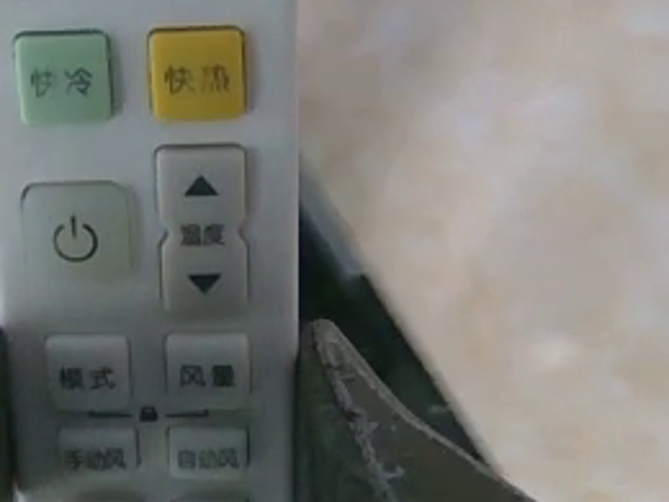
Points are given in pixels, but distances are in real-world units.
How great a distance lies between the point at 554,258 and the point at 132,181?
335 millimetres

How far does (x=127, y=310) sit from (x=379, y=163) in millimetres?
409

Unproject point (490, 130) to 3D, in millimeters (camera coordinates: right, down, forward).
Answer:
(62, -50, 466)

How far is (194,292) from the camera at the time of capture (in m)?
0.123

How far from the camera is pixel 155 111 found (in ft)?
0.374

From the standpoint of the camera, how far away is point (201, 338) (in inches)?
4.96

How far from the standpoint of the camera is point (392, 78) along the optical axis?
0.521 metres

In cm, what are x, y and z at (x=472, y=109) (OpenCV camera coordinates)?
(5.6, -6.0, 47.6)

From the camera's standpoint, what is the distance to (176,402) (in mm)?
129

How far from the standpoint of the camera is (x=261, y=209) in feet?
0.395

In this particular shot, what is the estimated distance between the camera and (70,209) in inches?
4.65

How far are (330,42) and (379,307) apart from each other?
139 millimetres

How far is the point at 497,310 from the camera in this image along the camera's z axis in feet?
1.508

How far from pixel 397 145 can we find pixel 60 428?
0.399 meters

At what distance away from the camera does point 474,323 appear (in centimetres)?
47.1

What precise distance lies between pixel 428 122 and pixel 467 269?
0.229ft

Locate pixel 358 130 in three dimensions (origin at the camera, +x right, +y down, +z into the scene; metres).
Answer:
(0.010, -0.059, 0.541)
